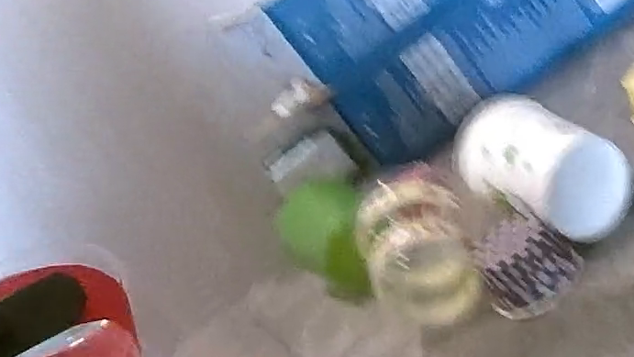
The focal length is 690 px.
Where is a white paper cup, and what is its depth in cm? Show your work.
Position in the image: (515, 149)
Edge pixels: (526, 205), (568, 122)
Apparent size = √((568 − 526)² + (205 − 122)²) = 93 px
Real size ≈ 4.7 cm
Depth = focal length × real size ÷ apparent size = 690 × 4.7 ÷ 93 = 34.9 cm
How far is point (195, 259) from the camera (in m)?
0.925
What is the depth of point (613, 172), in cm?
32.1
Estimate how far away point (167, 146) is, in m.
0.869
